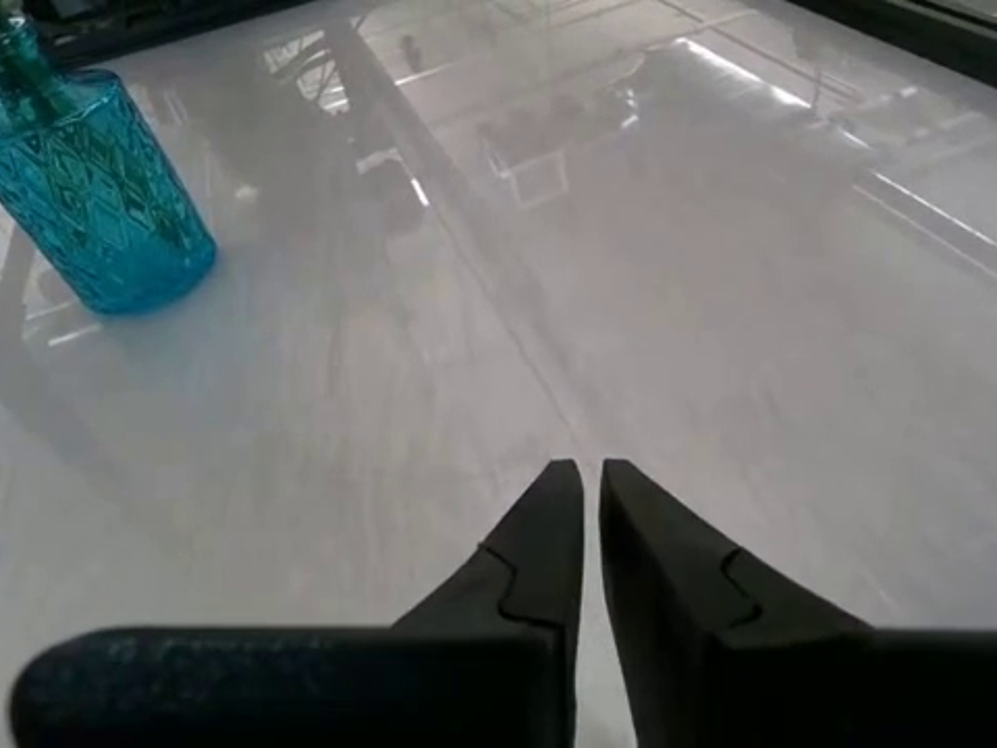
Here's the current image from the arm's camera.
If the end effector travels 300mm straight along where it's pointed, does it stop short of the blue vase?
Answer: nope
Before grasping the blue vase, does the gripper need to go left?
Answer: yep
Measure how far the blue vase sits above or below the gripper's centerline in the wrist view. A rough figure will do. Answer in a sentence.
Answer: To bring the jaws onto the blue vase vertically in the wrist view, the gripper should travel 50mm up.
